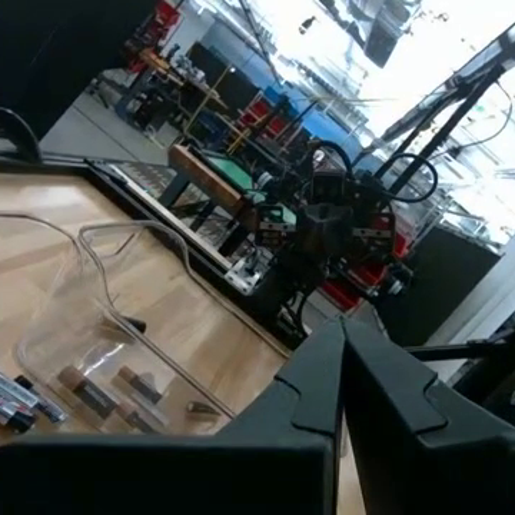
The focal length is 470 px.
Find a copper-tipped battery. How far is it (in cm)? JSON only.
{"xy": [73, 379], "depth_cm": 36.3}
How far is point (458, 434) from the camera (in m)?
0.06
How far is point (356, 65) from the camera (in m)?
4.08
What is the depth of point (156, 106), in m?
4.22
